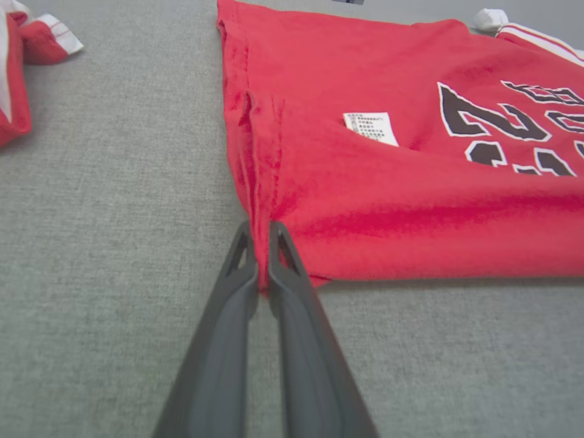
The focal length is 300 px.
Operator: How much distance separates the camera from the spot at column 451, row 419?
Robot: Maybe 11.8 centimeters.
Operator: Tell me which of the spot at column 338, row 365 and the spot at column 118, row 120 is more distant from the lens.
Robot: Farther: the spot at column 118, row 120
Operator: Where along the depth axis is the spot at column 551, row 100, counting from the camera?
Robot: Approximately 23.8 centimeters.
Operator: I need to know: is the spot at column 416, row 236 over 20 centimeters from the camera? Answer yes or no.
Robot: no
